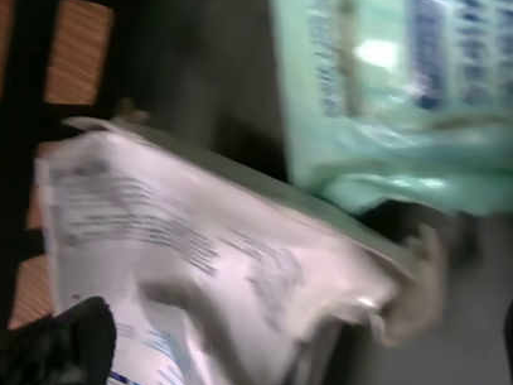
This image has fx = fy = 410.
direction to move the teal packet at (497,67) to reach the white printed packet at (223,273), left or right: left
The vertical direction in the picture that takes the teal packet at (497,67) to the white printed packet at (223,273) is down.
